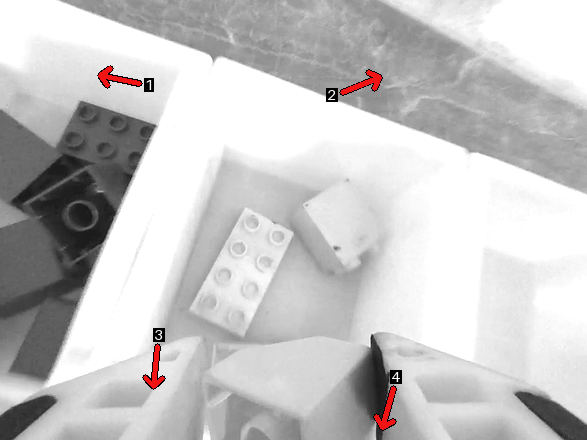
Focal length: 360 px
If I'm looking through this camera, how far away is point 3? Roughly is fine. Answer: About 3in
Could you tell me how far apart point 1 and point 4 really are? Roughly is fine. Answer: About 7in
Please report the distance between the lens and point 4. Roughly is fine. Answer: About 3in
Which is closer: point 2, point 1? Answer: Point 1
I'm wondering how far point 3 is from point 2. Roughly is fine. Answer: About 10in
